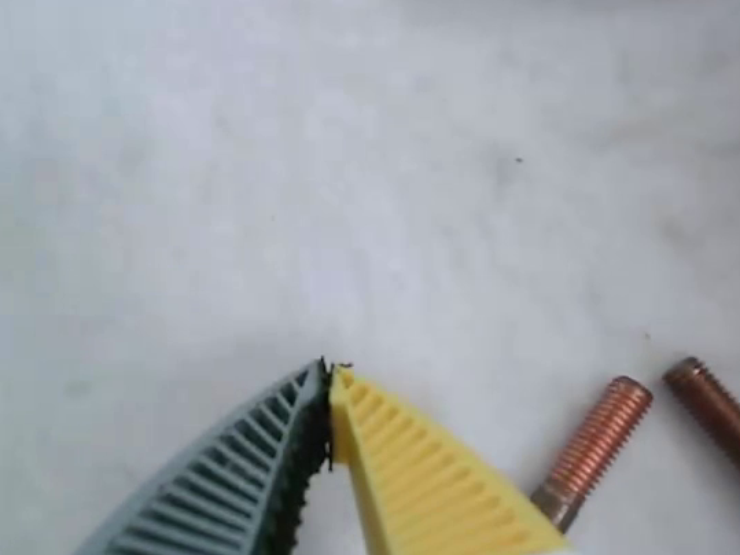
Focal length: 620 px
how far is it pixel (33,491) to pixel (184,25)
[mm] Roughly is fine. Leave out the unit.
=> 145
the depth at pixel (361,94)? [mm] Roughly is fine. Leave out the unit.
=> 181
In this image, is pixel (87,455) over 220 mm away from the camera?
=> no
Looking at this photo, what's the depth of pixel (33,491)? [mm] Roughly is fine. Leave out the unit.
=> 169
Next: pixel (184,25) or pixel (662,367), which is closer to the camera?
=> pixel (662,367)
I need to know: is pixel (413,254) over 340 mm from the camera?
=> no
What is the distance between the camera and pixel (677,236)? [mm] Roughly is fine. Leave out the unit.
=> 158
What's the as-the-crow-flies distance from pixel (87,455) to pixel (662,367)? [mm] Roughly is fine. Leave out the unit.
=> 152
